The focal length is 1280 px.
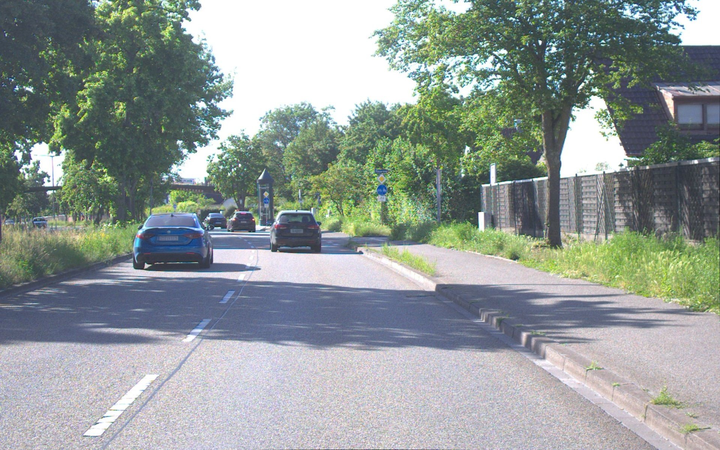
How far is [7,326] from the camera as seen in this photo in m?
16.9

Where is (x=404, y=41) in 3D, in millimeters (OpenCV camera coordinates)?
(1192, -4513, 32662)

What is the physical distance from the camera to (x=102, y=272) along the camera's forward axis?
30.4 metres

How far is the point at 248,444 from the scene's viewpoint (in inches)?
328

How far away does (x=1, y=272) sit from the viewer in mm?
21974

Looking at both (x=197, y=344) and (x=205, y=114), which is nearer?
(x=197, y=344)

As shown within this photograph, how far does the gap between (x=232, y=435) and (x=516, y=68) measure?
22.0 meters

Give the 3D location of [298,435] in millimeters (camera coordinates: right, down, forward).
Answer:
(-397, 1439, 8656)

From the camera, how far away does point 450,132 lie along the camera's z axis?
4975 cm

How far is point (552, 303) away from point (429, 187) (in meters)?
53.9

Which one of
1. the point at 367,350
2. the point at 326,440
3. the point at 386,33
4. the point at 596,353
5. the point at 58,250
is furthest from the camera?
the point at 386,33

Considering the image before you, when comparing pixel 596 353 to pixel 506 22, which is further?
pixel 506 22

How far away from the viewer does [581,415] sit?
9.60 meters

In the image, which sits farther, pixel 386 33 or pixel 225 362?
pixel 386 33

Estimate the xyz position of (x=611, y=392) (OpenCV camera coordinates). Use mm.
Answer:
(2029, 1368, 10286)

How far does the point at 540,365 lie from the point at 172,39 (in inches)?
1926

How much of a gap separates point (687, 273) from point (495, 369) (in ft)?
20.2

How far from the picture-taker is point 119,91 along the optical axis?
56707 mm

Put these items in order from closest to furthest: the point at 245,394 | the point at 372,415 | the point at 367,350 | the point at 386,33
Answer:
the point at 372,415 < the point at 245,394 < the point at 367,350 < the point at 386,33

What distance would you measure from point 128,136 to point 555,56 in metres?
28.7

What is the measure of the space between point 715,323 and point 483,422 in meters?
6.13

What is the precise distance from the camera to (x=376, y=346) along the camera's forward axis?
14271 mm

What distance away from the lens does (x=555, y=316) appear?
16.5 meters
